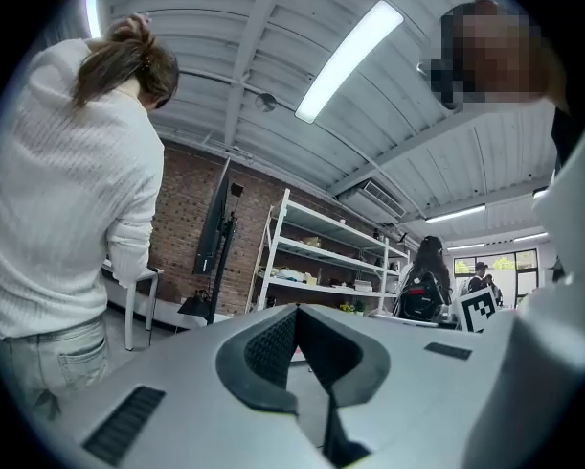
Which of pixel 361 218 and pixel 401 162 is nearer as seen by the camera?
pixel 401 162

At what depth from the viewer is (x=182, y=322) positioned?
134.6 cm

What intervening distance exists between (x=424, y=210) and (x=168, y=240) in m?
4.586

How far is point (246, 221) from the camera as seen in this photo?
196.0cm

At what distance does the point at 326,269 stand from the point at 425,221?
2283 mm

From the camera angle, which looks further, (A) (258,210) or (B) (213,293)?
(A) (258,210)

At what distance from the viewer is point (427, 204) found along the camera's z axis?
7.568 feet

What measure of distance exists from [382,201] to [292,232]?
166.8 cm

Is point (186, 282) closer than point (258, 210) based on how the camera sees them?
Yes

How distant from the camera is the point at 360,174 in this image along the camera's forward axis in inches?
79.17

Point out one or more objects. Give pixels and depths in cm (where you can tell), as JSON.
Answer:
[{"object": "screen", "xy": [217, 229]}, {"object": "brick wall", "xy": [179, 216], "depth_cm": 160.0}]

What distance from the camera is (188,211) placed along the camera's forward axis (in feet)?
5.436

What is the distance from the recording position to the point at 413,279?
0.707m

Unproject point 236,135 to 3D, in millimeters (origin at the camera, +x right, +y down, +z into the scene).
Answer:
(-880, -1534, 1913)

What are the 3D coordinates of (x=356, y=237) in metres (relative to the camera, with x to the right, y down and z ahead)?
(0.981, 0.043, 2.096)

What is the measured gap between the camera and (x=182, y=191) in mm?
1647

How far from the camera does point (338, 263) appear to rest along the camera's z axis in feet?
7.500

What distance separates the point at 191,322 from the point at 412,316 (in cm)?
218.3
